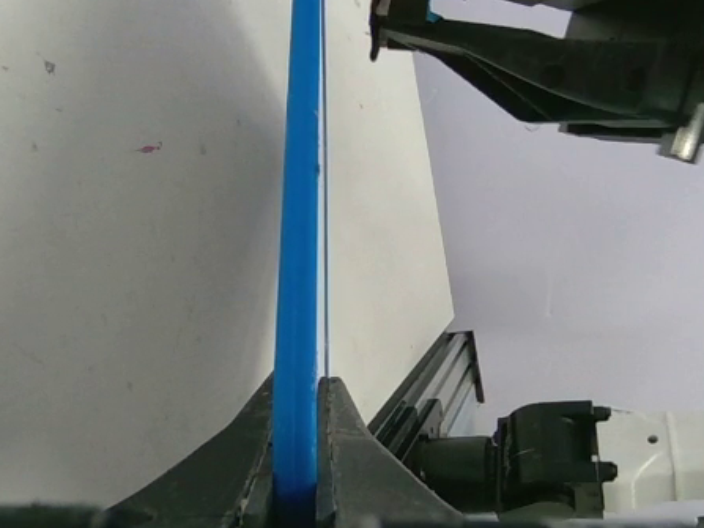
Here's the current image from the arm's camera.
(1) Is the surface at x=73, y=40 further away from the camera than the surface at x=317, y=427?
A: No
B: Yes
Solution: B
(2) Is the surface at x=380, y=418 or the surface at x=174, y=246 the nearer one?
A: the surface at x=174, y=246
B: the surface at x=380, y=418
Solution: A
(3) What depth would a depth sensor at the camera report for the surface at x=8, y=358?
A: 5.2 inches
B: 7.8 inches
Solution: B
(4) Distance of the surface at x=317, y=427 relative to the surface at x=273, y=57?
A: 7.1 inches
B: 2.0 inches
C: 13.5 inches
D: 3.8 inches
Solution: C
(5) Depth to the surface at x=402, y=182, please.
A: 15.3 inches
B: 25.7 inches
Solution: B
(6) Estimate how far the surface at x=380, y=418 lies from the surface at x=402, y=182 in the physical scene.
A: 4.6 inches
B: 19.6 inches
C: 9.5 inches
Solution: C
(7) What's the distance from my viewpoint to the surface at x=273, y=57?
A: 9.1 inches
B: 5.1 inches
C: 2.8 inches
D: 16.2 inches
Solution: D
